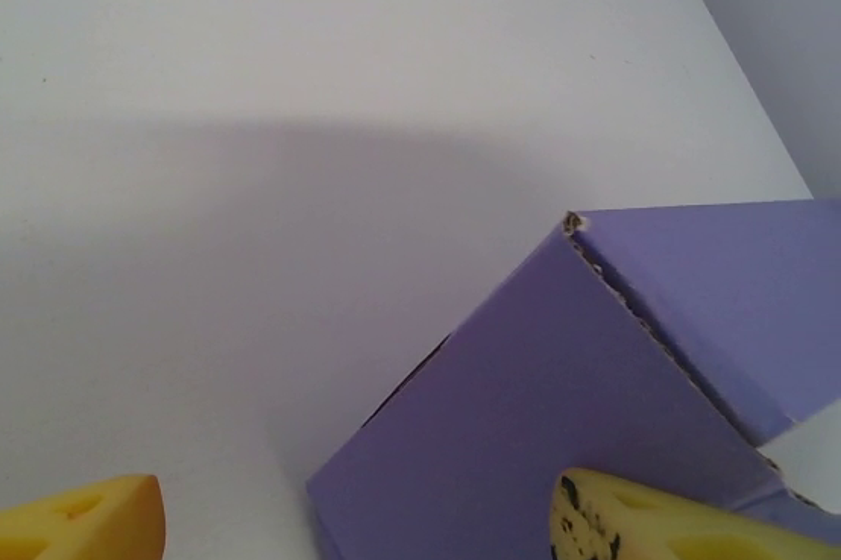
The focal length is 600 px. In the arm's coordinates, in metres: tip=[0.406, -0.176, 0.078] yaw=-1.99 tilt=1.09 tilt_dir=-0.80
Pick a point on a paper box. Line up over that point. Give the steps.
Paper box: pixel (553, 419)
Where the gripper would land: (204, 538)
Offset right in the picture ~ 0.021 m
Offset up in the picture ~ 0.012 m
Picture right, in the arm's axes = (cos(yaw), sin(yaw)) = (cos(-1.99), sin(-1.99)) = (-0.407, -0.913)
Picture up, in the arm's axes = (-sin(yaw), cos(yaw)) = (0.913, -0.407)
Move = offset right * picture right + offset up * picture up = 0.021 * (-0.407, -0.913) + 0.012 * (0.913, -0.407) = (0.002, -0.024) m
Target = tip + move = (0.406, -0.176) + (0.002, -0.024) = (0.408, -0.200) m
Distance to move = sqrt(0.002**2 + (-0.024)**2) = 0.024 m
Lined up before moving (within 0.02 m)? 0.024 >= 0.02, so no
